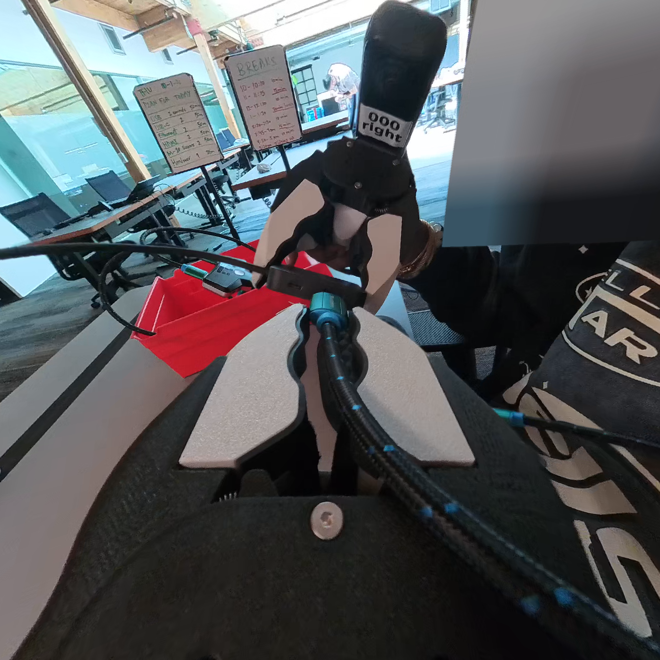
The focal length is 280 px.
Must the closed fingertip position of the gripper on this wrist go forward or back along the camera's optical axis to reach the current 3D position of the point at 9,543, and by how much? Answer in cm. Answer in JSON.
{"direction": "forward", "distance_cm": 15.1}

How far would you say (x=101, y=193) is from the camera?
10.492ft

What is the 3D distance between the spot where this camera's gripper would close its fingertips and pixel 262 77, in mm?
1479

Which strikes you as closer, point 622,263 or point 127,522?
point 127,522

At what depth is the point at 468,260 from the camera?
1.045ft

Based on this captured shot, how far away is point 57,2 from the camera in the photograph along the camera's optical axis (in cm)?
395.3

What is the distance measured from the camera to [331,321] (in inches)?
4.70

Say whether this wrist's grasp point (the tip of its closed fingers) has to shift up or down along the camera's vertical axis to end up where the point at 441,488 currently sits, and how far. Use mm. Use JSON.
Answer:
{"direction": "down", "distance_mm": 43}

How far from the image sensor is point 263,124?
1250 millimetres

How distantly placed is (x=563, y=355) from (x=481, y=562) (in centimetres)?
23.3

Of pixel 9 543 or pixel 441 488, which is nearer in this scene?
pixel 441 488

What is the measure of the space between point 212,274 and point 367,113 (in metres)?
0.286

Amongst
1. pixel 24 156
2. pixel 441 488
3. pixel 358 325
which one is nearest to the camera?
pixel 441 488

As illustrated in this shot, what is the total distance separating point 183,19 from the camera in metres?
4.976

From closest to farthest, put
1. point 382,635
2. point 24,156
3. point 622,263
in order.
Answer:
point 382,635 → point 622,263 → point 24,156

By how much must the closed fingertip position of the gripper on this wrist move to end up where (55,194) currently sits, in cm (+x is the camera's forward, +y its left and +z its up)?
(405.3, 415.9, 204.5)

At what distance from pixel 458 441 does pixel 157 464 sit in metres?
0.070

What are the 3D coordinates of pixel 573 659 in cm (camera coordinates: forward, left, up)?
(3.6, -3.2, -4.3)

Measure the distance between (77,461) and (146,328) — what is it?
18.9cm

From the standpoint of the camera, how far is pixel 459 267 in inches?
12.61

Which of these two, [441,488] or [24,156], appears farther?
[24,156]

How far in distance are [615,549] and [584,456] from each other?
0.173 ft

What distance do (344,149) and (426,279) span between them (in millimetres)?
172

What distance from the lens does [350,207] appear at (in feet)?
0.744

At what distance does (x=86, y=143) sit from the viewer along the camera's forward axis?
14.471ft

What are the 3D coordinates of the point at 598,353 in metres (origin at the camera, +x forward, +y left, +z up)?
(0.190, -0.184, -0.016)

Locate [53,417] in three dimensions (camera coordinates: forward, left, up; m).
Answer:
(0.443, 0.442, -0.140)
